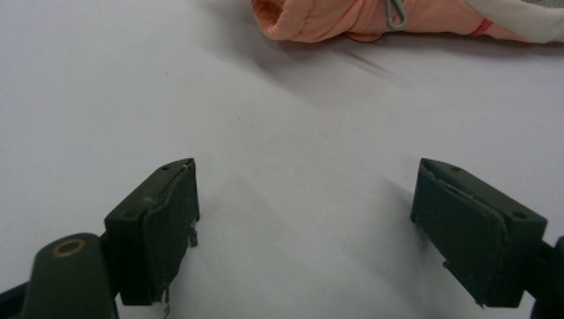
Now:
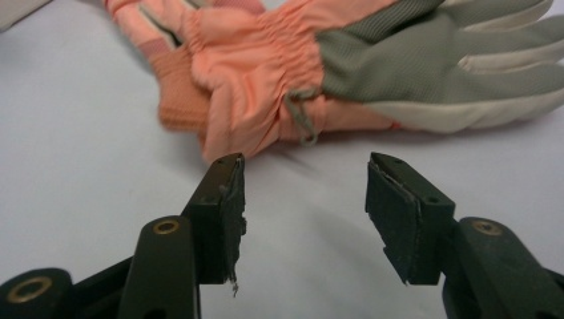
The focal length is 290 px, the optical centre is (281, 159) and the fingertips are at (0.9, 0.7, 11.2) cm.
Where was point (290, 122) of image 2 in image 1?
[374, 3]
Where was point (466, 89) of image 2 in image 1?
out of view
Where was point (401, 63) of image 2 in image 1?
out of view
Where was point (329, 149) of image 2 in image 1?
[399, 52]
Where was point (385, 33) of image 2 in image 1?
out of view
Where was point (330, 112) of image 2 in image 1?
out of view
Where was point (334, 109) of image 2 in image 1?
out of view
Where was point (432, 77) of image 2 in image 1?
out of view
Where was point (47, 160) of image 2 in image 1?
[56, 35]
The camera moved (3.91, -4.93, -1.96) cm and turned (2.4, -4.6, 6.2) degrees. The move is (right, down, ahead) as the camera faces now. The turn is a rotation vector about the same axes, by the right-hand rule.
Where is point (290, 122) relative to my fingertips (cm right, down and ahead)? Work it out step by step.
Match in image 1: (374, 3)
Lens distortion: small
Without the rotation = (374, 3) rotated by (-2.4, 4.6, -6.2) degrees = (381, 4)
Parallax in y = 4 − 122 = -118 px
Pixels from centre = 4 − 159 = -155 px
Depth = (focal length × move down − pixels from centre × move ahead) ÷ parallax = (290 × (-4.93) − (-155) × (-1.96)) ÷ (-118) = (-1429.7 − 303.8) ÷ (-118) = -1733.5 ÷ (-118) = 14.7 cm
Right of the camera = (x − centre x) × depth ÷ focal length = (290 − 281) × 14.7 ÷ 290 = 0.5 cm
Down from the camera = (y − centre y) × depth ÷ focal length = (122 − 159) × 14.7 ÷ 290 = -1.9 cm
From the fingertips = (right, down, depth) − fingertips = (0.5, -1.9, 14.7) − (0.9, 0.7, 11.2) = (-0.4, -2.6, 3.5) cm
Would the fingertips close on that exact spot? no
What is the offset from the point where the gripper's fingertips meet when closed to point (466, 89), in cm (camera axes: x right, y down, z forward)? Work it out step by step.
Match in image 1: out of view, so can't triangulate
Depth ≈ 14.3 cm
Right of the camera = (x − centre x) × depth ÷ focal length = (466 − 281) × 14.3 ÷ 290 = 9.1 cm
Down from the camera = (y − centre y) × depth ÷ focal length = (89 − 159) × 14.3 ÷ 290 = -3.5 cm
From the fingertips = (right, down, depth) − fingertips = (9.1, -3.5, 14.3) − (0.9, 0.7, 11.2) = (8.2, -4.2, 3.1) cm
Would the fingertips close on that exact spot? no
